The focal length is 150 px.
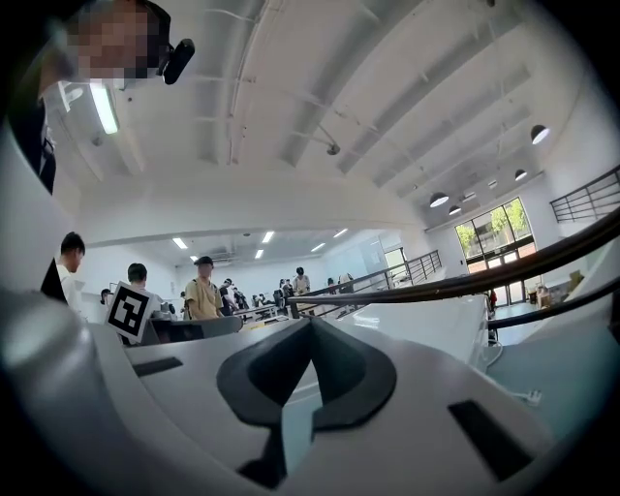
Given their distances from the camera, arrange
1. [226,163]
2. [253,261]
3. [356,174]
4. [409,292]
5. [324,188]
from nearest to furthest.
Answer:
1. [409,292]
2. [226,163]
3. [324,188]
4. [356,174]
5. [253,261]

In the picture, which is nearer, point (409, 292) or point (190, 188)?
point (409, 292)

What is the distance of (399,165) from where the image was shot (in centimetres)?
341.9

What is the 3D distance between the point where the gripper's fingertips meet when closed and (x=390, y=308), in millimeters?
484

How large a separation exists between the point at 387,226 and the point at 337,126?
9.513ft

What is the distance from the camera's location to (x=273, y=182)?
2.533 metres

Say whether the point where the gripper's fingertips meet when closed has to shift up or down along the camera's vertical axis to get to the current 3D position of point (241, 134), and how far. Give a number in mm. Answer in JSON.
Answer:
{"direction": "up", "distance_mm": 1712}

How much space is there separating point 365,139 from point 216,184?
3.120 meters

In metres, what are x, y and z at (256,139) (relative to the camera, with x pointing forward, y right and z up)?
(2.076, -0.964, 1.828)

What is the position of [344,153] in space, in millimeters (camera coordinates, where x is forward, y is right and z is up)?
(3016, 729, 2142)

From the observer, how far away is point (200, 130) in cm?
152.8

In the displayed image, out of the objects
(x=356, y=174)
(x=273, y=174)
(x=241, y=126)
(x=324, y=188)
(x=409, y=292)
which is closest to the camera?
(x=409, y=292)

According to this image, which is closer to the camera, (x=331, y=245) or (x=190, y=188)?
(x=190, y=188)

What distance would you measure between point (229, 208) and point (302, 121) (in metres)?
1.907

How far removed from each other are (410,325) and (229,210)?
7.876 ft

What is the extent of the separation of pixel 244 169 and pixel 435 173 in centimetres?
533.8

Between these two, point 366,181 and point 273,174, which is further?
point 366,181

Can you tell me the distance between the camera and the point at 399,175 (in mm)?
3693

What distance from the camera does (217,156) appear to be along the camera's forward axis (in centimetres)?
197.3

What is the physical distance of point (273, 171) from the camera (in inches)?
102.74

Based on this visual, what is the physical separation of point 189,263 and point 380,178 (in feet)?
24.080

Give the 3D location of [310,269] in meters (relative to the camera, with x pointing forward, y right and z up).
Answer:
(5.387, -0.087, -0.882)

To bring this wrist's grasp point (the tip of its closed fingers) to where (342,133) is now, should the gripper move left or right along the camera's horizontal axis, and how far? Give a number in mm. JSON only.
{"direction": "right", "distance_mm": 585}

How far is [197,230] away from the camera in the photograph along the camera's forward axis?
1725 millimetres

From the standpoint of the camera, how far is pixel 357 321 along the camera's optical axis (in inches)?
17.24

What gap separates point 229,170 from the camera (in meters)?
2.191

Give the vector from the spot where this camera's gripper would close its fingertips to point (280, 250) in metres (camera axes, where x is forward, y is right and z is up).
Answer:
(5.185, -1.182, -0.105)
